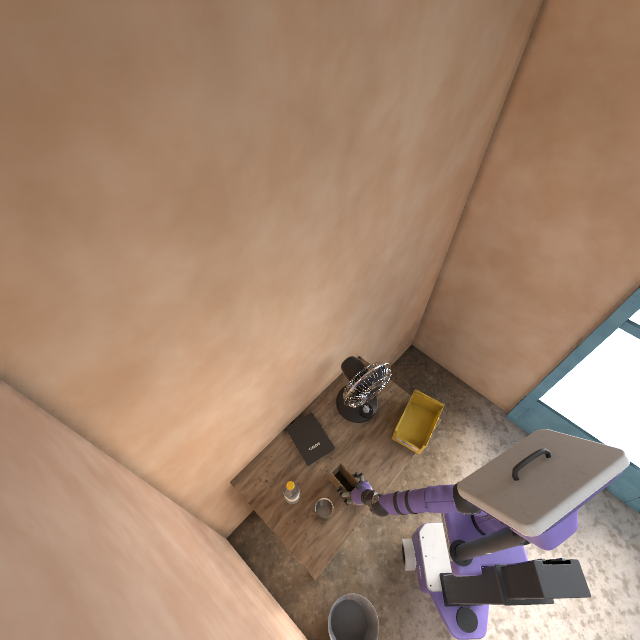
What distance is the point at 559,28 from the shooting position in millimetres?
1322

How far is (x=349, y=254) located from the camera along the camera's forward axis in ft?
4.35

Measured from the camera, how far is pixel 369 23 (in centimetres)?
78.7

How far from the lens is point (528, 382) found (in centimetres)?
241.9

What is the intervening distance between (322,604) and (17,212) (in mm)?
2330

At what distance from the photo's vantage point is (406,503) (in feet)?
4.25

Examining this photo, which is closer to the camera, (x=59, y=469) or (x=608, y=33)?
(x=59, y=469)

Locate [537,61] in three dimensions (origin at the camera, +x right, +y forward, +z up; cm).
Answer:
(78.9, 141.9, 93.8)

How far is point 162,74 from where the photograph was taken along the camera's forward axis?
55.1cm

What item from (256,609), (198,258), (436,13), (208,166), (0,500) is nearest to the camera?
(0,500)

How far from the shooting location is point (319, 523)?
5.407ft

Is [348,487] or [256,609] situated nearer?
[256,609]

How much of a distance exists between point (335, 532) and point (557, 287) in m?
1.53

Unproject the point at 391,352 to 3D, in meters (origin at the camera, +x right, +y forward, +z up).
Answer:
(0.492, 2.690, -0.224)

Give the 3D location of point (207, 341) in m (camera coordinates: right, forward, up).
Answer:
(-0.289, 1.003, -0.055)

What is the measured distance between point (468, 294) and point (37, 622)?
2.36 m

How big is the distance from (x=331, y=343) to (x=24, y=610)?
1.46 metres

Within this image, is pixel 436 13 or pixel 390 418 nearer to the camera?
pixel 436 13

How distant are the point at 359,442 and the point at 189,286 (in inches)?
50.85

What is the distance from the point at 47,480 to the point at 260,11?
72.6 centimetres

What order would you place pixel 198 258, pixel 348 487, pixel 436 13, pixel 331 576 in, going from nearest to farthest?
pixel 198 258
pixel 436 13
pixel 348 487
pixel 331 576

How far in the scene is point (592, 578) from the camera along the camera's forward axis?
217.8 centimetres

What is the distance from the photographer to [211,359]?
1.06 m
